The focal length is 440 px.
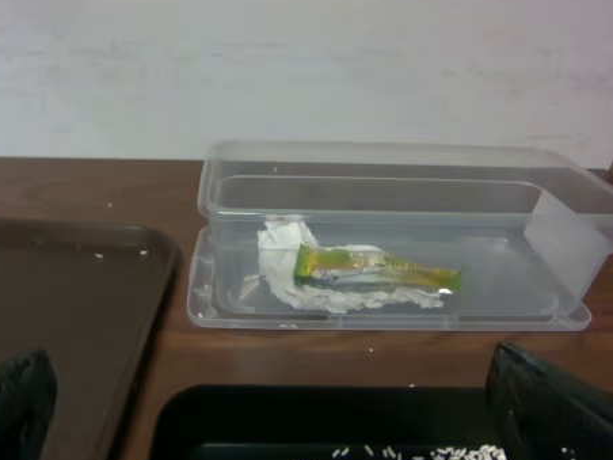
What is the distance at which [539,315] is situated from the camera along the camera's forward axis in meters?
0.37

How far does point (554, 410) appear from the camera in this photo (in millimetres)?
76

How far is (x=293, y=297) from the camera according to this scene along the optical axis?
33.6 centimetres

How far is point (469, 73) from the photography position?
1.914ft

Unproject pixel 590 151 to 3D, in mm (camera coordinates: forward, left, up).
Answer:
(670, -405, 113)

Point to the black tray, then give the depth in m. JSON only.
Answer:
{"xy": [225, 415], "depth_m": 0.244}

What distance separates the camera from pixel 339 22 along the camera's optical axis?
0.53 m

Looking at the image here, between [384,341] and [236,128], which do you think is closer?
[384,341]

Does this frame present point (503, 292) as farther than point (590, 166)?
No

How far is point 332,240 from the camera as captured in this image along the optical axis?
309 millimetres

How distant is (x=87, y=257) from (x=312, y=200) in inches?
8.57

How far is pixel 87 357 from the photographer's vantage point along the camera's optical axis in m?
0.29

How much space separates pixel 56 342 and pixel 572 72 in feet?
2.20

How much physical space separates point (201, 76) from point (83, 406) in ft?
1.34

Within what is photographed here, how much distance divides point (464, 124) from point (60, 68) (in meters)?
0.53

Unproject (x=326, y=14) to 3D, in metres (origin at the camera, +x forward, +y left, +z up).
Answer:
(0.521, -0.022, 0.256)

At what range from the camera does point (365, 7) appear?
0.52m

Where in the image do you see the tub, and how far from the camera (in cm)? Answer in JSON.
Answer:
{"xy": [402, 185], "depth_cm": 42.9}
